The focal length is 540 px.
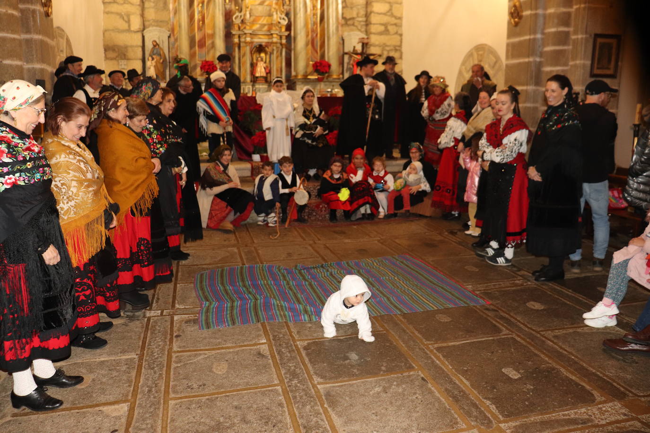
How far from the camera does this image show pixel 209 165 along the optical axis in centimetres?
696

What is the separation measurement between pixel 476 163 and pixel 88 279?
14.5ft

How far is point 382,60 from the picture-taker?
506 inches

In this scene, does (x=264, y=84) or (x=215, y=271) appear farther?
(x=264, y=84)

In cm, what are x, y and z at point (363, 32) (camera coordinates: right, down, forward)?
(91, -437, 1291)

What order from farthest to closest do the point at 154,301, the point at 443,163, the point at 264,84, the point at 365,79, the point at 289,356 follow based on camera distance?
the point at 264,84 → the point at 365,79 → the point at 443,163 → the point at 154,301 → the point at 289,356

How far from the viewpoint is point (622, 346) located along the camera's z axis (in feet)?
11.5

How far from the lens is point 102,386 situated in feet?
10.2

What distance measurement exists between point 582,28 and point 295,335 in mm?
6268

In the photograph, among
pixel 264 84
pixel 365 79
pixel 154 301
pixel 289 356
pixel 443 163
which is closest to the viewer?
pixel 289 356

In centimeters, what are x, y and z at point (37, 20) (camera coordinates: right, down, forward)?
(-327, -223, 619)

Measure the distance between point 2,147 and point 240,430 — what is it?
178 centimetres

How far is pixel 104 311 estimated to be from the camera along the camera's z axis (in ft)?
12.8

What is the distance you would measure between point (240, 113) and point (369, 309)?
18.2 feet

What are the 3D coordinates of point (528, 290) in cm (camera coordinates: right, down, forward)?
(174, 63, 465)

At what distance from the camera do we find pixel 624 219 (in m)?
7.11

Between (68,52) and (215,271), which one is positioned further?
(68,52)

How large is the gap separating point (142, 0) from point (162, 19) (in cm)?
54

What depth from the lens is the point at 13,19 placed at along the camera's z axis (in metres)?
5.88

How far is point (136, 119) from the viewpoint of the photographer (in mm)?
4098

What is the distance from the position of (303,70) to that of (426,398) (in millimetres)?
10520

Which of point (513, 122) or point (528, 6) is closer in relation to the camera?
point (513, 122)

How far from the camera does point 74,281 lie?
3061 mm
